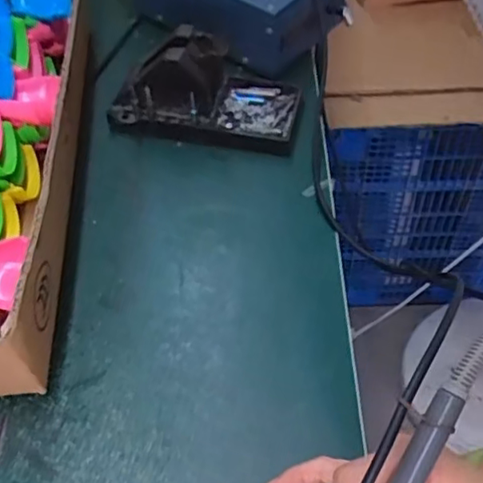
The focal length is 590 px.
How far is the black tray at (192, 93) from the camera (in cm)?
49.7
